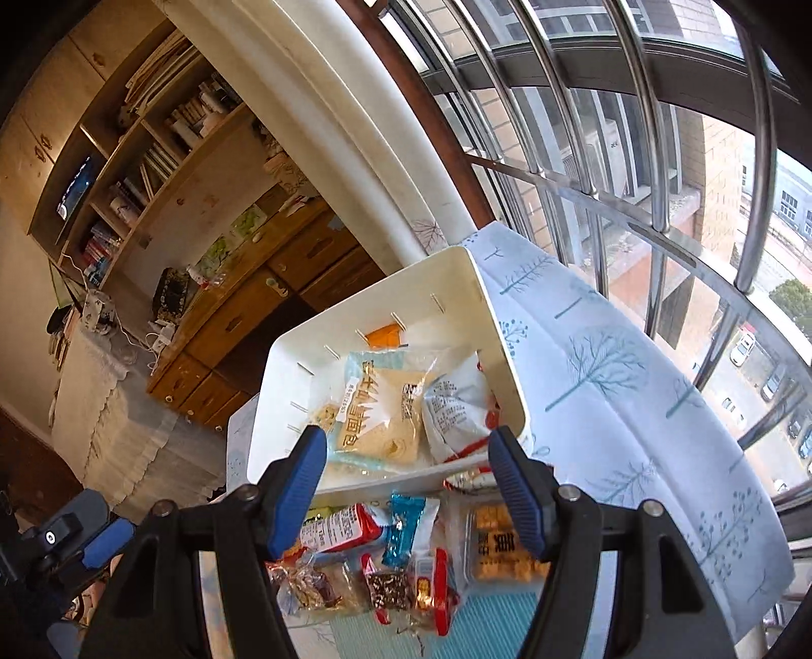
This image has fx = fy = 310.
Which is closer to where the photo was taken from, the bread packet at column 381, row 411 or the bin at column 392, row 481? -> The bin
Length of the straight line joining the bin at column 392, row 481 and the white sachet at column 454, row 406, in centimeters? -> Approx. 8.5 cm
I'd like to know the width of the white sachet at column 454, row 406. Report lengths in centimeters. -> Approx. 6.8 cm
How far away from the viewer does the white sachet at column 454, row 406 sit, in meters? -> Approx. 0.266 m
